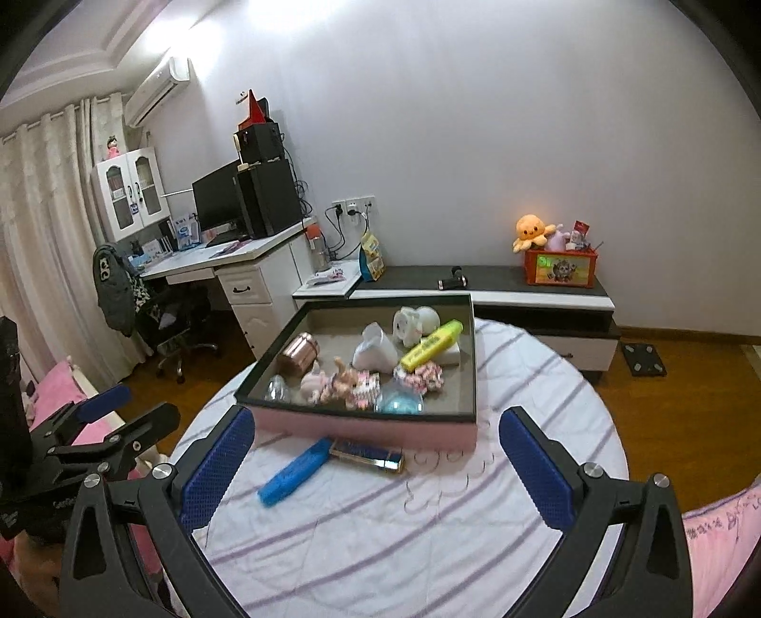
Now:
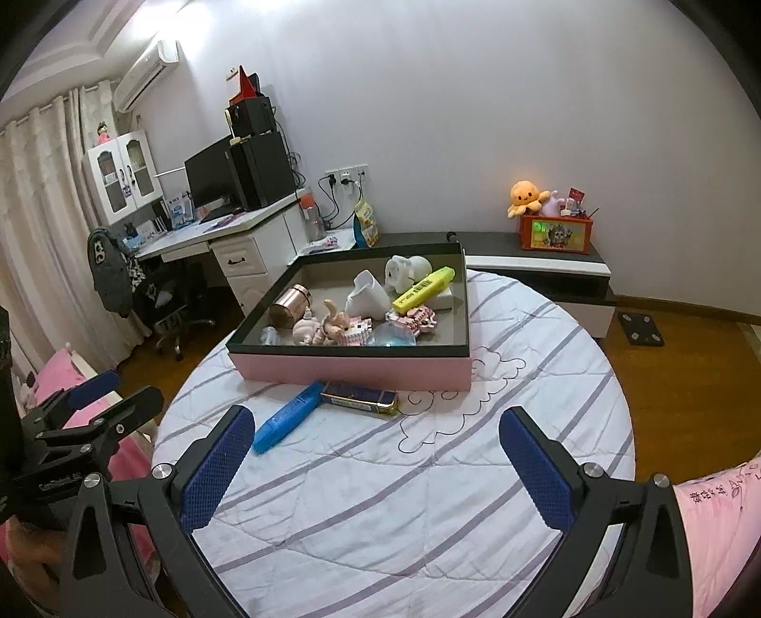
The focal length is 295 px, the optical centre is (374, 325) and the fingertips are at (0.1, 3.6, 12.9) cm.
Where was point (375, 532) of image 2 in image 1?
[380, 585]
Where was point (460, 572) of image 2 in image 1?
out of view
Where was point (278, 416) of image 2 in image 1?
[286, 471]
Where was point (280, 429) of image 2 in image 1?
[288, 485]
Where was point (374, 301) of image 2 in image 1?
[382, 356]
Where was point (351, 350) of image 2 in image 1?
[359, 412]
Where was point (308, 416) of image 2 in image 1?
[315, 472]
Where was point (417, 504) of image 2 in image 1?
[420, 561]
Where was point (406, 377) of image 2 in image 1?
[413, 436]
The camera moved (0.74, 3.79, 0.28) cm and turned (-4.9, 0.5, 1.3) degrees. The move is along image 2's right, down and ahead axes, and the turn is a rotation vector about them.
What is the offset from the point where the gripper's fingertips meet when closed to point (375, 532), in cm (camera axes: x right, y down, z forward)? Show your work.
In image 1: (380, 585)
Lens distortion: too large to triangulate
Depth ≈ 18.1 cm
Right of the camera ≈ 0.0 cm
Down from the camera ≈ 15.5 cm
From the fingertips = (right, down, depth) - fingertips = (0.0, 15.5, 18.1) - (0.1, 3.6, 12.9) = (-0.1, 11.9, 5.2) cm
Between the fingers? no
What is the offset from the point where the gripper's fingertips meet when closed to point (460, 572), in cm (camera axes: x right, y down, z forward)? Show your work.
In image 1: out of view, so can't triangulate
Depth ≈ 14.3 cm
Right of the camera ≈ 5.9 cm
Down from the camera ≈ 17.0 cm
From the fingertips = (right, down, depth) - fingertips = (5.9, 17.0, 14.3) - (0.1, 3.6, 12.9) = (5.8, 13.4, 1.4) cm
Between the fingers? no
